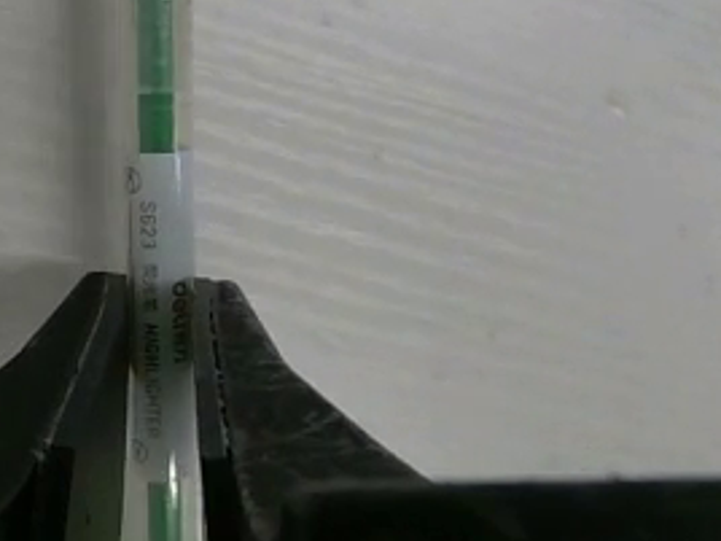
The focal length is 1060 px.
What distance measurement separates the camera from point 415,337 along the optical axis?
18.4cm

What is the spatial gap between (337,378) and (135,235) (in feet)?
0.148

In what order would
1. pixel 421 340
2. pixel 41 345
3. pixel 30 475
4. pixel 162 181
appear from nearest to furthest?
pixel 30 475, pixel 41 345, pixel 162 181, pixel 421 340

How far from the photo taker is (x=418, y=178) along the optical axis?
0.578 feet

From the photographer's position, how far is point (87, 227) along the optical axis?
15.7cm

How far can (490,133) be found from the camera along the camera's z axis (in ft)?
0.587

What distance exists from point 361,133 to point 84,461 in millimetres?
92

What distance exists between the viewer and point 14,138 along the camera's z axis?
5.87 inches

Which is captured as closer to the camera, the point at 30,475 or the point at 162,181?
the point at 30,475

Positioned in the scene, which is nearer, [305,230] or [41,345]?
[41,345]

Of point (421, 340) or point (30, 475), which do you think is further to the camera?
point (421, 340)

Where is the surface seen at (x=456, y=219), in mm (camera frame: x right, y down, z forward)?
(15, -9, 181)

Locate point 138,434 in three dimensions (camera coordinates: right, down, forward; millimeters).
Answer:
(-34, 25, 159)

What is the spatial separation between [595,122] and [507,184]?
19 mm

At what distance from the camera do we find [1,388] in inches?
3.82

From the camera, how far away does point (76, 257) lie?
0.517 ft

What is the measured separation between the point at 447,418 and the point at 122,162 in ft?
0.244

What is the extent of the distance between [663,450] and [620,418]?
13 mm

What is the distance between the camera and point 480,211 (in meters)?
0.182

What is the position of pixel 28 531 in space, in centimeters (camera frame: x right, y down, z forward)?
(-2.1, 1.7, 6.6)

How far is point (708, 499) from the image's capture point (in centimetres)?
3.7

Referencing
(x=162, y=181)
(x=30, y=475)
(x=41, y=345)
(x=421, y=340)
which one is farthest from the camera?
(x=421, y=340)

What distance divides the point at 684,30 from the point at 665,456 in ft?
0.262
